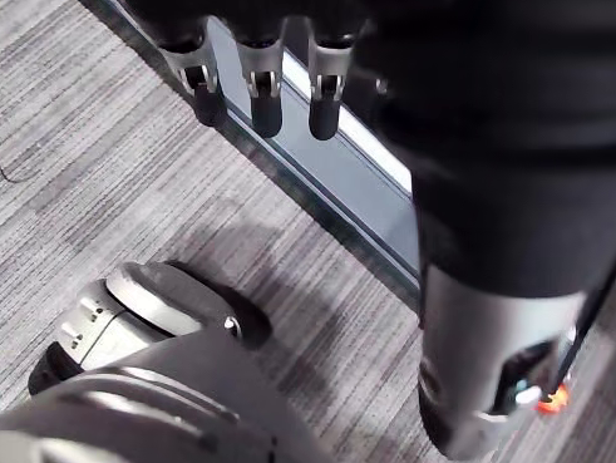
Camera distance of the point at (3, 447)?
14 centimetres
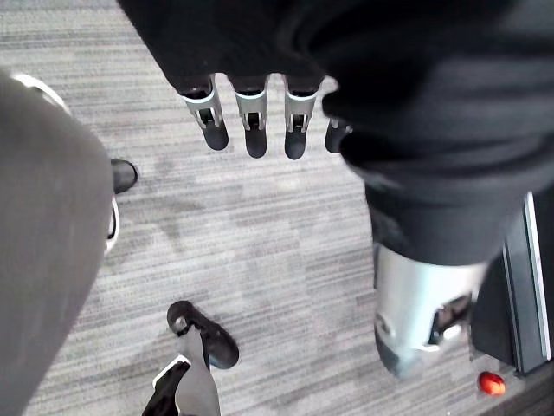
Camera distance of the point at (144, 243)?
54 centimetres
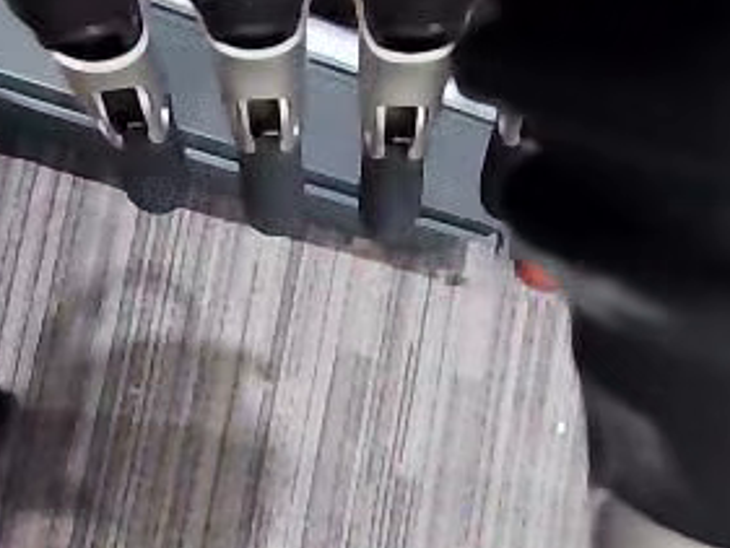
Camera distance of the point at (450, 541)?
61 centimetres
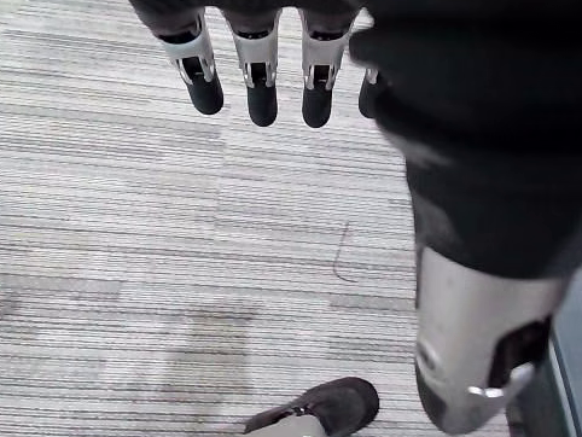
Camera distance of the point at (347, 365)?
54 centimetres
